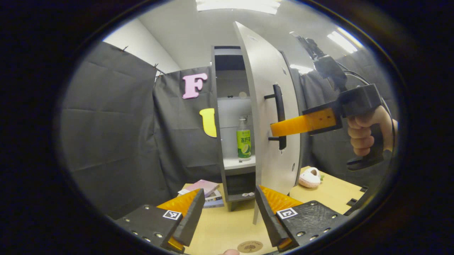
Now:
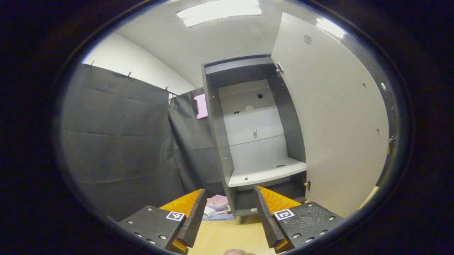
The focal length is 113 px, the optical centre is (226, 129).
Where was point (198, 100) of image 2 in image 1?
[186, 80]
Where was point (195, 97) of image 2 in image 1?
[184, 77]
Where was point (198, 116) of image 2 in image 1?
[185, 96]
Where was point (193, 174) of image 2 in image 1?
[173, 156]
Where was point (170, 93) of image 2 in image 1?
[158, 71]
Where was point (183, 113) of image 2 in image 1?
[169, 92]
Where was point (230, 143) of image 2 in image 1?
[220, 126]
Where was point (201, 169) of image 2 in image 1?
[182, 152]
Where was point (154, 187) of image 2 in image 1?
[134, 171]
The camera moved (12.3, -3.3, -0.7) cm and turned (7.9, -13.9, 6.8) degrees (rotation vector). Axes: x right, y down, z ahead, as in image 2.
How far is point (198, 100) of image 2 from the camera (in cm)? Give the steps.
Same point in image 1: (186, 80)
Lens distortion: too large to triangulate
Estimated depth ~ 133.0 cm
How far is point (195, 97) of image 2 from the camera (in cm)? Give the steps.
Same point in image 1: (184, 77)
Lens distortion: too large to triangulate
Estimated depth ~ 134.3 cm
